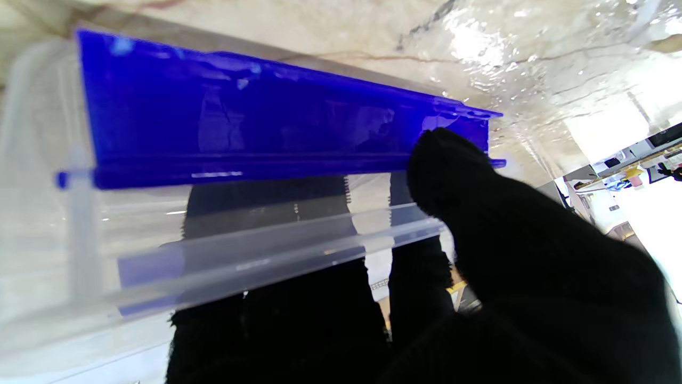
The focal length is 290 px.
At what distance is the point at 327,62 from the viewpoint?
10.9cm

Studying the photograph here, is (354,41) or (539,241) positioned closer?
(539,241)

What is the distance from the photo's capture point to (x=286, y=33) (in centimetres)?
9.2

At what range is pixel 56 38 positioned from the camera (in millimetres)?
70

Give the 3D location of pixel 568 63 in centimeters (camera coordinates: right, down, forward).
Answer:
(13.8, -7.7, 17.3)

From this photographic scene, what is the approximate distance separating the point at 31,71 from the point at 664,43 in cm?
32.7

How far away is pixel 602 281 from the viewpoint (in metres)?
0.048

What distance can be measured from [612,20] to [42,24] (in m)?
0.228

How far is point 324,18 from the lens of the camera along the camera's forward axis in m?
0.091

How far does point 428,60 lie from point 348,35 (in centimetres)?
4.5

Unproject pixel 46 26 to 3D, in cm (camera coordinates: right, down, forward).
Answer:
(-7.0, -3.9, 6.7)

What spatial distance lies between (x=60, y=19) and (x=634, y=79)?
0.358 metres

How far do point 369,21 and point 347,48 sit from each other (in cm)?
1.2

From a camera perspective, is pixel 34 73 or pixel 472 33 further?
pixel 472 33

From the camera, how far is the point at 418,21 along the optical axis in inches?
4.13

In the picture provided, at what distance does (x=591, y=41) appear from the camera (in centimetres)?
15.9

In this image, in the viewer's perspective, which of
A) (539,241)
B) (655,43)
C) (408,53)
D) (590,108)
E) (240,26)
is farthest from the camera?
(590,108)

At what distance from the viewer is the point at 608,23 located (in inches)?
5.77

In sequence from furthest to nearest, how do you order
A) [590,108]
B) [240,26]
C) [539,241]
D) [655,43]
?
[590,108] > [655,43] > [240,26] > [539,241]

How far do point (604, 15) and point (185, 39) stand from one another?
18.7 cm

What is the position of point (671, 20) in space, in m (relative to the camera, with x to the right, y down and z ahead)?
(0.193, -0.100, 0.164)

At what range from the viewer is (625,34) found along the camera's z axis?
16.3cm

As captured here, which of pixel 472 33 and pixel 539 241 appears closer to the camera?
pixel 539 241
